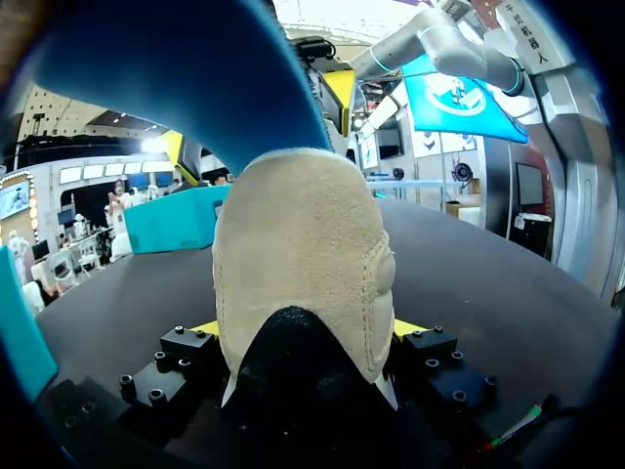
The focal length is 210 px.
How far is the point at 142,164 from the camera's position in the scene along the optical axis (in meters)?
4.281

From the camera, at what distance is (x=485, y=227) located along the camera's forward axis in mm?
1364

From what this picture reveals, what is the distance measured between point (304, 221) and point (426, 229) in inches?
16.33

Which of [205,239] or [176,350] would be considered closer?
[176,350]

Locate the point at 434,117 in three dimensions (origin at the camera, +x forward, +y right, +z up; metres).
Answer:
(1.043, 0.843, 0.831)

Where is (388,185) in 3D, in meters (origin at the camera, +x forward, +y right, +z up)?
(2.242, 0.908, 0.635)

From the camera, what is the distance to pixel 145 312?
185mm

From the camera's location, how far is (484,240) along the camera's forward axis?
0.283m

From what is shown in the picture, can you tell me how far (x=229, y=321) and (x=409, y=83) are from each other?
162.6 centimetres

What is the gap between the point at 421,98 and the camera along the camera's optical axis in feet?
3.355

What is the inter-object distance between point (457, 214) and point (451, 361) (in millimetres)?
2069

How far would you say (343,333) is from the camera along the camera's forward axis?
0.211ft

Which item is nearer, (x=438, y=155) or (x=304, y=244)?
(x=304, y=244)

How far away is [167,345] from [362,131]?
21.608ft

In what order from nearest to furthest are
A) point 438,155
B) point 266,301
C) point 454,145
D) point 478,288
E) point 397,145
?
point 266,301, point 478,288, point 454,145, point 438,155, point 397,145

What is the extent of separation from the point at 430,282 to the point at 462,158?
3.755 metres

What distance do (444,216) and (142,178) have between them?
681.4 centimetres

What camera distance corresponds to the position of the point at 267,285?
6.7 centimetres

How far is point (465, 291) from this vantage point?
169 mm

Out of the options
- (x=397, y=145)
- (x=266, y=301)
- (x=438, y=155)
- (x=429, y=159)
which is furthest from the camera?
(x=397, y=145)

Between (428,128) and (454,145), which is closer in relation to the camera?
(428,128)

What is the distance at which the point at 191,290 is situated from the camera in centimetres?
24.2

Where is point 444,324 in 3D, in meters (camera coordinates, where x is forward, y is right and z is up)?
(0.134, 0.111, -0.071)
